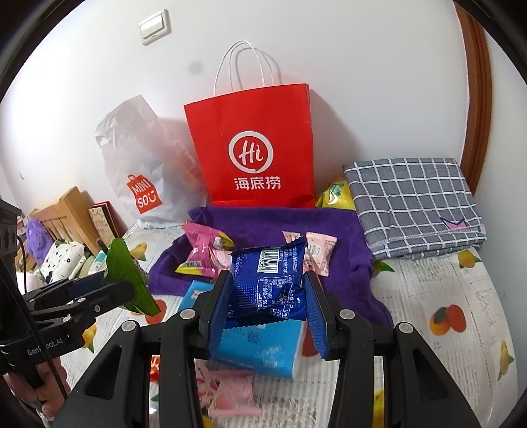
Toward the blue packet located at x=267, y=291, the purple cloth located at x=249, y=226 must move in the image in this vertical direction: down.
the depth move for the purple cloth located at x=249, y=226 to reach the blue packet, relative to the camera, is closer
